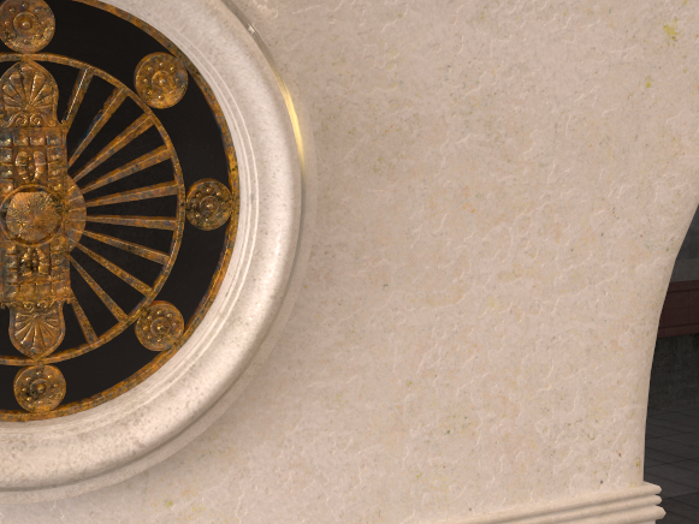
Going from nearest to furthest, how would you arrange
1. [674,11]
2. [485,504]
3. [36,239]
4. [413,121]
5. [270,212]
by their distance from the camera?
1. [36,239]
2. [270,212]
3. [413,121]
4. [674,11]
5. [485,504]

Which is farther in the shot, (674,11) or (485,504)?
(485,504)

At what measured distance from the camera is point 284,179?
89.1 inches

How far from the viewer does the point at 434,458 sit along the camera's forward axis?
2701mm

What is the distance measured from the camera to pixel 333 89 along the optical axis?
7.67 ft

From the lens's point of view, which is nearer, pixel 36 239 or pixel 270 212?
pixel 36 239

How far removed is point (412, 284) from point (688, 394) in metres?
11.8

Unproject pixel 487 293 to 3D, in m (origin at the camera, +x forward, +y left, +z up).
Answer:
(2.68, -0.35, -0.08)

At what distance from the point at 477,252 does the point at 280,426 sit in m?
0.64

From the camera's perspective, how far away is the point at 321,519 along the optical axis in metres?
2.59

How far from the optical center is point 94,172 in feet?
8.65

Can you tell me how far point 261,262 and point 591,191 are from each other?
91cm

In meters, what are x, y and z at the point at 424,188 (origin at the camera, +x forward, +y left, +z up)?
(2.52, -0.17, 0.17)

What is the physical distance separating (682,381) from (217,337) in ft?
39.8

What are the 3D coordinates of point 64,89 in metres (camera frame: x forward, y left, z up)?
(2.55, 0.68, 0.41)

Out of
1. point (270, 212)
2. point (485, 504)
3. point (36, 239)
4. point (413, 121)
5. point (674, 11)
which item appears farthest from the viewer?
point (485, 504)

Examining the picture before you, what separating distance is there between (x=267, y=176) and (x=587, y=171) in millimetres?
880

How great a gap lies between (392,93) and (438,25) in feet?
0.57

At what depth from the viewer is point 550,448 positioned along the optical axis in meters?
2.84

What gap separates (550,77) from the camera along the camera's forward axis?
2.55m

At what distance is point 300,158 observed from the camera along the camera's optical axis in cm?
231

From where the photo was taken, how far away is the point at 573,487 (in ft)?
9.47

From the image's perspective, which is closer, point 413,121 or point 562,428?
point 413,121
